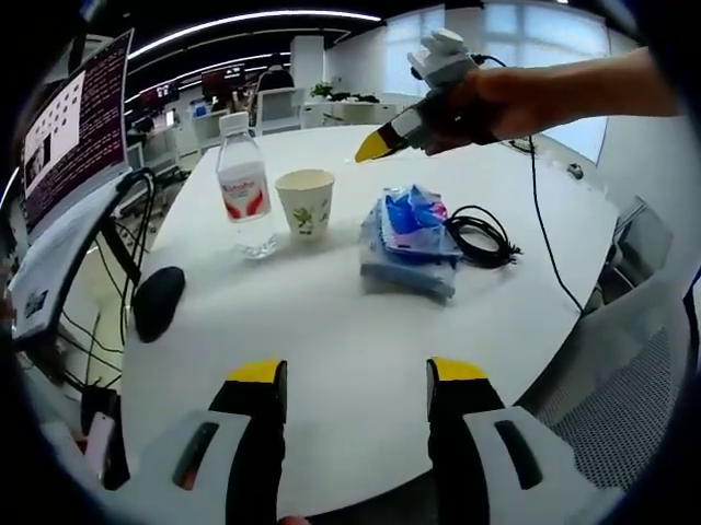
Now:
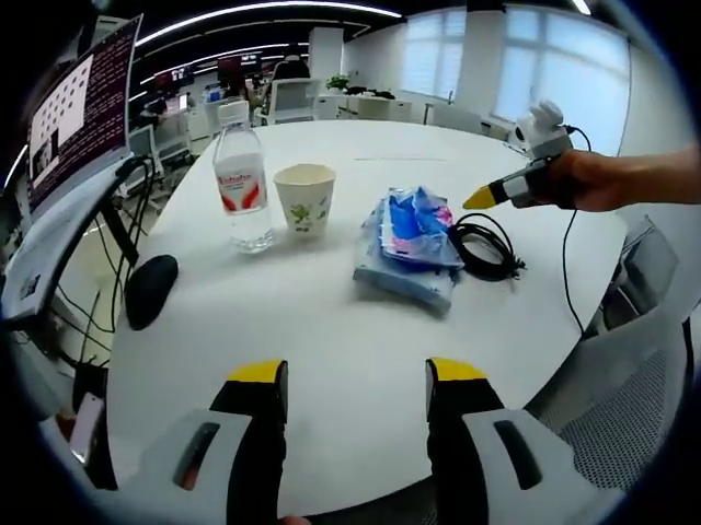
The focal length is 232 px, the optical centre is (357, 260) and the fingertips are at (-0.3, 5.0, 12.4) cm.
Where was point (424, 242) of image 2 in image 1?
[423, 235]
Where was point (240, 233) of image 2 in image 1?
[245, 240]
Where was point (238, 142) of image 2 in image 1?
[240, 151]
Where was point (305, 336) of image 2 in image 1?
[310, 336]
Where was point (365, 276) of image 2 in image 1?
[371, 270]
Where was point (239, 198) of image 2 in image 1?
[244, 205]
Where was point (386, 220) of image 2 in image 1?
[384, 218]
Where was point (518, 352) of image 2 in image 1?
[521, 332]
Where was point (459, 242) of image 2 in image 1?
[456, 233]
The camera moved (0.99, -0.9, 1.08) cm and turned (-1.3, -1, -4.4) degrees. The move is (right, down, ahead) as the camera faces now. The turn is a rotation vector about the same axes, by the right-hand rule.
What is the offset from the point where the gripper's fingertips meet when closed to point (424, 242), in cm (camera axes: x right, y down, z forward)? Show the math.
Match in image 1: (423, 235)
Lens distortion: small
Without the rotation = (423, 235) rotated by (1.3, 1, 4.4) degrees = (430, 235)
Shift in y = 235 - 242 = -7 px, too small to triangulate
Depth ≈ 23.5 cm
Right of the camera = (x - centre x) * depth / focal length = (424 - 357) * 23.5 / 232 = 6.8 cm
Down from the camera = (y - centre y) * depth / focal length = (242 - 260) * 23.5 / 232 = -1.8 cm
Offset = (right, down, depth) - fingertips = (6.8, -1.8, 23.5) - (-0.3, 5.0, 12.4) = (7.1, -6.8, 11.1) cm
Between the fingers? no
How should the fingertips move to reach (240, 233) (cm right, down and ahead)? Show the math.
Match in image 1: (245, 240)
Lens distortion: too large to triangulate
Depth ≈ 24.2 cm
Right of the camera ≈ -13.5 cm
Down from the camera ≈ -3.2 cm
Offset = (right, down, depth) - fingertips = (-13.5, -3.2, 24.2) - (-0.3, 5.0, 12.4) = (-13.2, -8.2, 11.8) cm
Between the fingers? no
